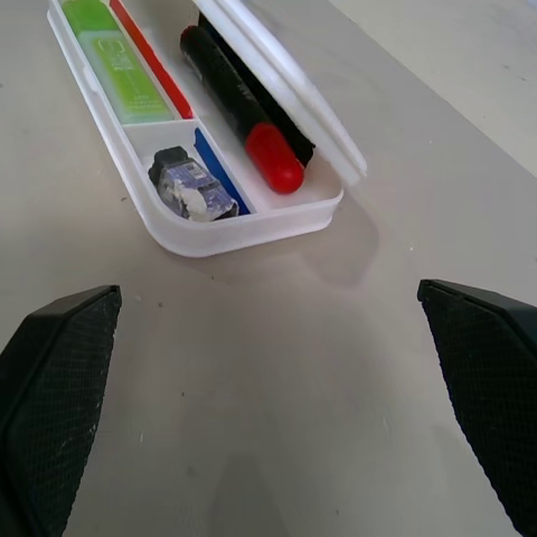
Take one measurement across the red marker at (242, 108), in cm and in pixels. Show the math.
Physical span ~ 1.7 cm
Edge pixels: (227, 118), (256, 100)
Span in the image = sqrt((256 - 227)**2 + (118 - 100)**2) = 34 px
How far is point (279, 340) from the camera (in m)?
0.157
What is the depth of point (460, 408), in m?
0.084
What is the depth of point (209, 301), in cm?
16.4
